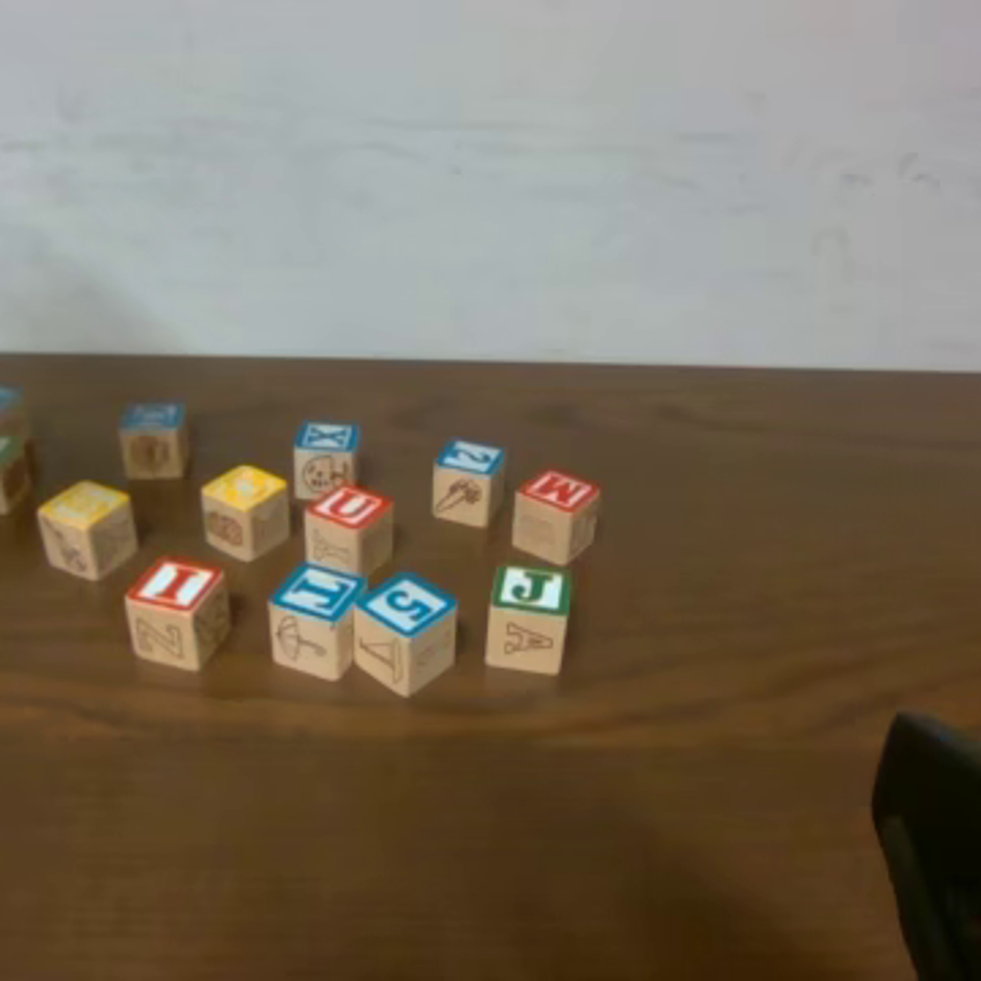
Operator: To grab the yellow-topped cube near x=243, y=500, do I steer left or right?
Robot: left
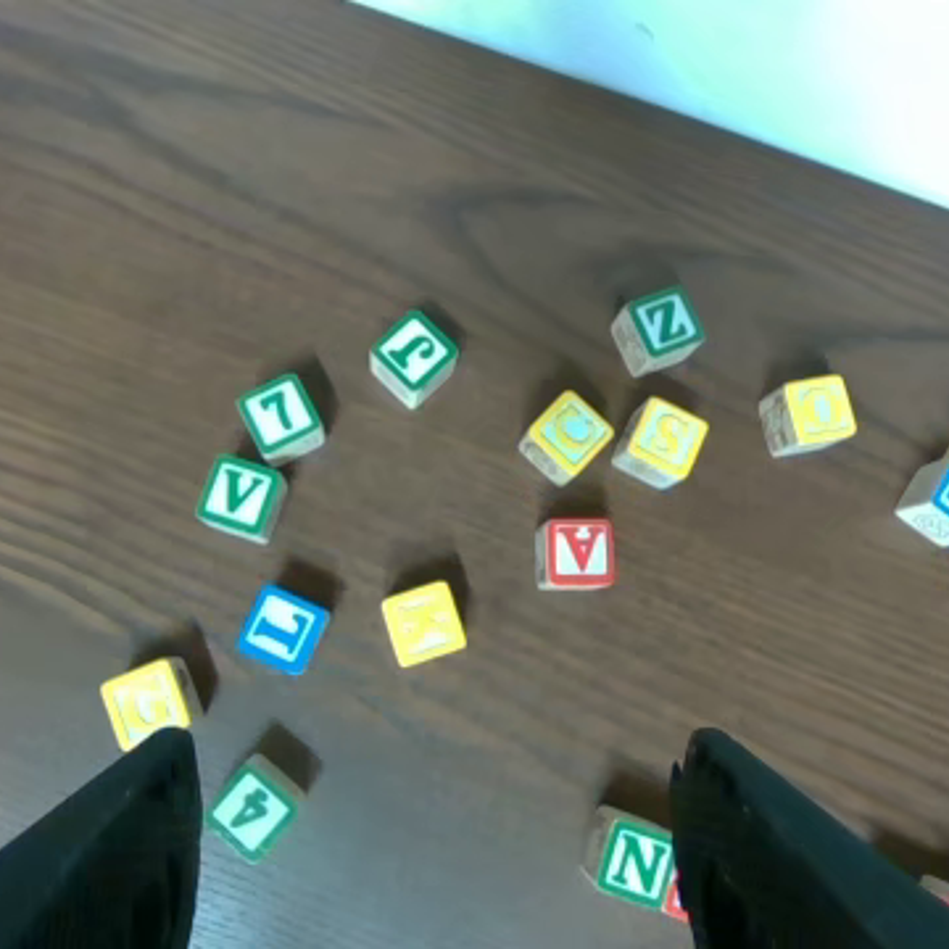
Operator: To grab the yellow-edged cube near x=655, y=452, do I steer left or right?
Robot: right
